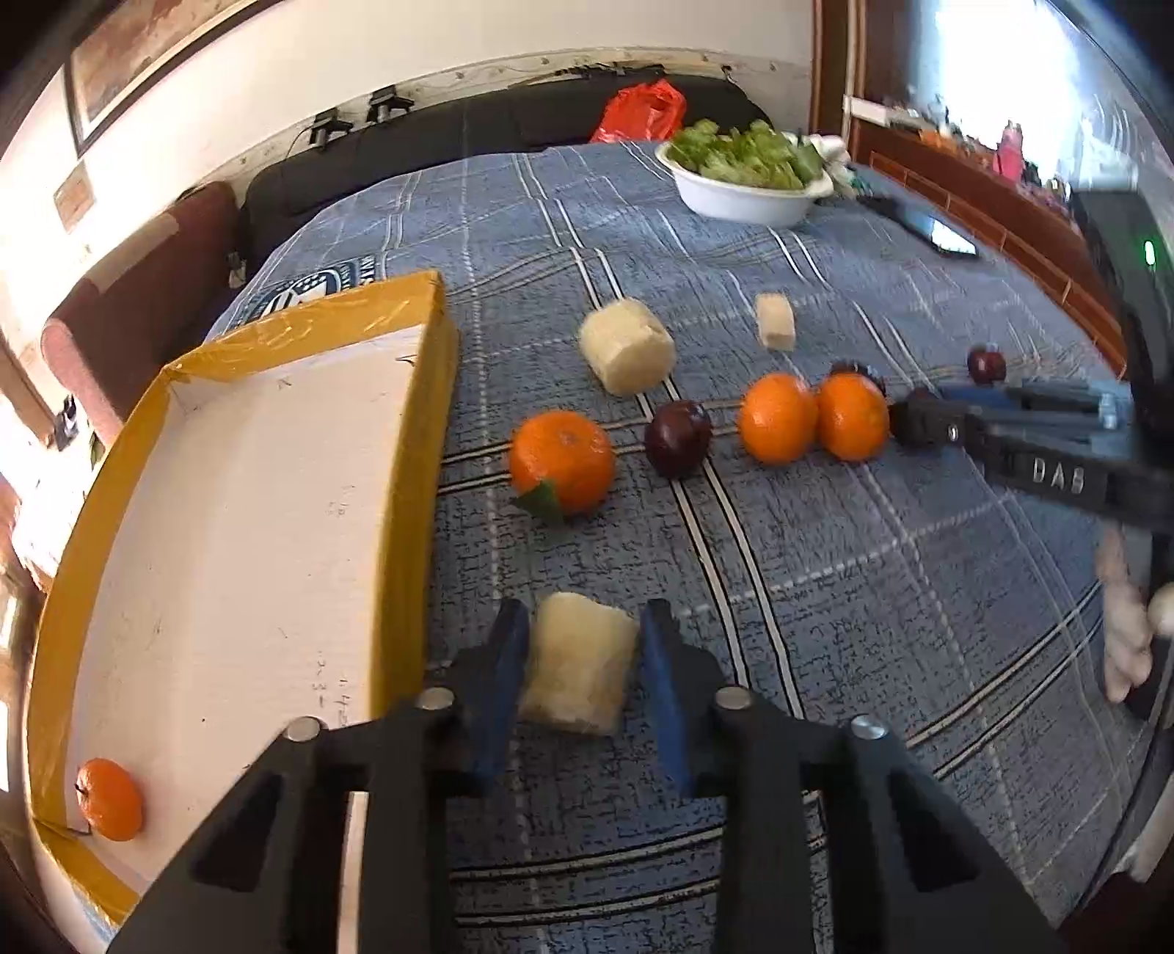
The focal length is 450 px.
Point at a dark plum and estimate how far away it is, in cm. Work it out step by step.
Pixel: (677, 448)
Edges: (657, 473), (698, 404)
Apparent size = sqrt((698 - 657)^2 + (473 - 404)^2) = 80 px
Physical size: about 3.0 cm
Distance from the camera = focal length * physical size / apparent size = 450 * 3.0 / 80 = 16.9 cm
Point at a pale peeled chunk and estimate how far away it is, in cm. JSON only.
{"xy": [578, 672], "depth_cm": 10.1}
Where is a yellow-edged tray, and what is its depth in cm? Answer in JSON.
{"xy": [412, 470], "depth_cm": 13.3}
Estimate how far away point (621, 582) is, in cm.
14.7
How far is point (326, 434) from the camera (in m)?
0.198
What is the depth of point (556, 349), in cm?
22.5
